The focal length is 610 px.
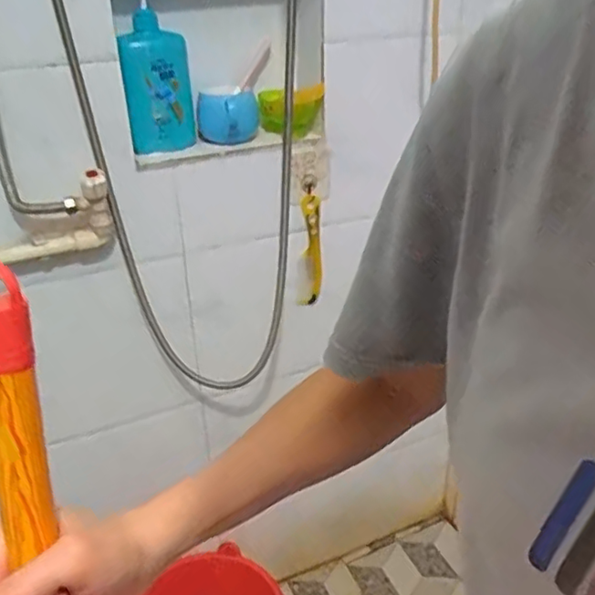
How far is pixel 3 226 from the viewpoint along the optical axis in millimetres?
1224

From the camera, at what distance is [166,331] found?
1021 millimetres

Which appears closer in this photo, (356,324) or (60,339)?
(356,324)

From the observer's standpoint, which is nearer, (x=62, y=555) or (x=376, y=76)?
(x=62, y=555)

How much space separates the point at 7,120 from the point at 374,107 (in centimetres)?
53.6

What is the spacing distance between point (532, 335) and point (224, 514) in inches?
9.39

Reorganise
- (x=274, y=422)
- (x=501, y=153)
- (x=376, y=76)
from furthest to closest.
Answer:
(x=376, y=76)
(x=274, y=422)
(x=501, y=153)

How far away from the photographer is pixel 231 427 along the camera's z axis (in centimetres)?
114.9

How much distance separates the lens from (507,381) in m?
0.232

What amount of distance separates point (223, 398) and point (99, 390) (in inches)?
8.85

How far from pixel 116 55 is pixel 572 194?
2.398 ft

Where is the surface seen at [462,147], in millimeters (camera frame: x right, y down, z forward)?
(73, -66, 270)

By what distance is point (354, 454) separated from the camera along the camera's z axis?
0.433m

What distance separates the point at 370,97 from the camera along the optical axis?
3.115 ft

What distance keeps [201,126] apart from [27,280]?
1.126ft

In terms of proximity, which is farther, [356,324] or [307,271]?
[307,271]

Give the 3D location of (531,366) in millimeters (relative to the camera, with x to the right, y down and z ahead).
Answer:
(86, 25, 224)

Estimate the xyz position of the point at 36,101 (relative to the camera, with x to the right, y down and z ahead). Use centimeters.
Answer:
(-38.1, -28.5, 88.7)

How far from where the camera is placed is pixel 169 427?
1090 millimetres

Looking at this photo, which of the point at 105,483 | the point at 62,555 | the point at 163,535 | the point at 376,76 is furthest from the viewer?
the point at 105,483

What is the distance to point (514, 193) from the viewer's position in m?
0.242

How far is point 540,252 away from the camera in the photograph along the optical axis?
224mm

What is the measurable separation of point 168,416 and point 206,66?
0.593 metres
